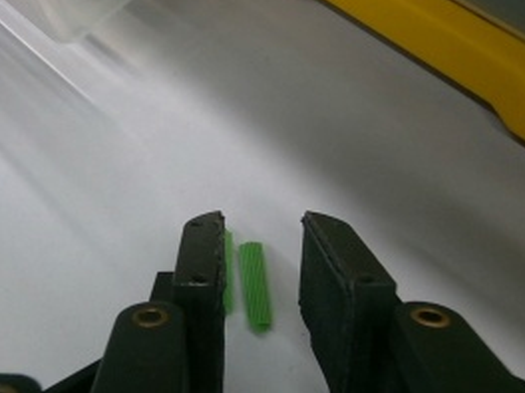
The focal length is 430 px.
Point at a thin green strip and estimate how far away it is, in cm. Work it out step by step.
Location: (251, 255)
Opposite edges: (249, 242), (260, 329)
Apparent size = sqrt((260 - 249)^2 + (329 - 242)^2) = 88 px
True size: about 2.5 cm
Distance = focal length * true size / apparent size = 430 * 2.5 / 88 = 12.2 cm
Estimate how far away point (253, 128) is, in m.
0.145
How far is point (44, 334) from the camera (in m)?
0.122
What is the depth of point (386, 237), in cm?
12.8
